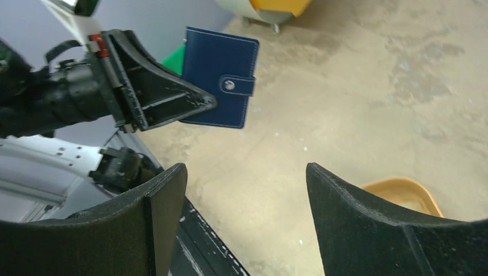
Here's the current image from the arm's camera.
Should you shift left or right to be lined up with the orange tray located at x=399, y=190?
right
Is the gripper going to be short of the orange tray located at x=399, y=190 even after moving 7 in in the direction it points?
No.
